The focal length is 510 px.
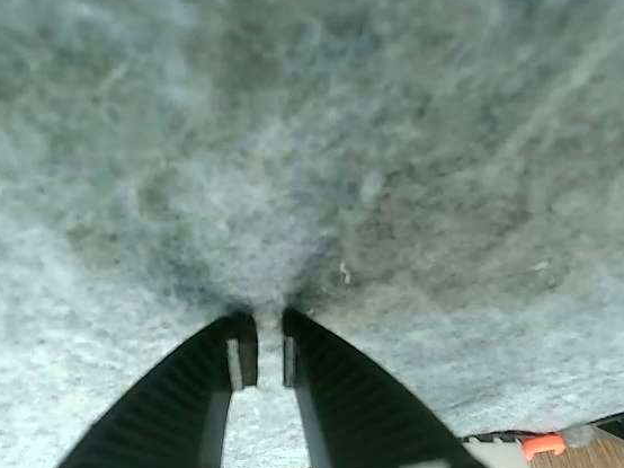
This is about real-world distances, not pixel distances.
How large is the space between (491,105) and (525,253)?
0.169 feet

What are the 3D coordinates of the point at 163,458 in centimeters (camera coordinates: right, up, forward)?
(-2.5, -3.7, 8.3)

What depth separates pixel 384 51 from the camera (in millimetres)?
74

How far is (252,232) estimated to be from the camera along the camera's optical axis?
104 mm

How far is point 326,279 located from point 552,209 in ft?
0.17

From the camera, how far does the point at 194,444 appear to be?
0.09 m

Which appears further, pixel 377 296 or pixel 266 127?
pixel 377 296

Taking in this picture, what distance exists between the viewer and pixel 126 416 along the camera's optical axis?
3.57 inches

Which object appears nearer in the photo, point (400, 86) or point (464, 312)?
point (400, 86)

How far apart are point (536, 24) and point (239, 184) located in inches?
2.06

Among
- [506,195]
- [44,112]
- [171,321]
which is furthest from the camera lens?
[171,321]

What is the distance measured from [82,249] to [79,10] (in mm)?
51

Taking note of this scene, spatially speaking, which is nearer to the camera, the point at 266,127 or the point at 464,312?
the point at 266,127

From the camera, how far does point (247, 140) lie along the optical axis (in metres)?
0.08

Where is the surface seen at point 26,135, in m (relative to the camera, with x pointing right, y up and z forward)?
(-0.043, 0.015, 0.077)

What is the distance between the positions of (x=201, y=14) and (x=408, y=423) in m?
0.07

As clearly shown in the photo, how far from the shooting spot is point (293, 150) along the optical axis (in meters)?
0.09

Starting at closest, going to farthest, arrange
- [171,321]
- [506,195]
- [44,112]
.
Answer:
[44,112]
[506,195]
[171,321]

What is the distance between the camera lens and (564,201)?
10.8cm

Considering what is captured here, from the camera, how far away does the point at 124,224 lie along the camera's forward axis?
0.10 metres

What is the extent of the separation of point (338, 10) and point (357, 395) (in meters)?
0.07

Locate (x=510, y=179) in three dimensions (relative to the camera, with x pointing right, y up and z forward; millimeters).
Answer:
(38, 10, 100)

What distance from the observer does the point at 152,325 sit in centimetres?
13.2
